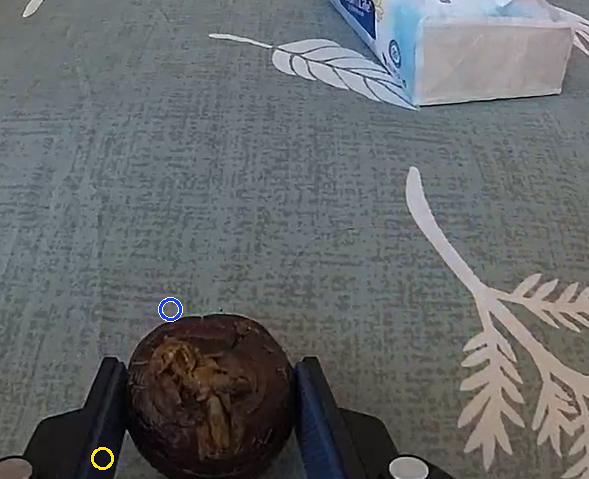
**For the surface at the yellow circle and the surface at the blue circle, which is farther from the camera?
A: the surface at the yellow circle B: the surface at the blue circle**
B

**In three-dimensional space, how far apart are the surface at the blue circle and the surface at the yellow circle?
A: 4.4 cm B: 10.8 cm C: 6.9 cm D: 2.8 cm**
C

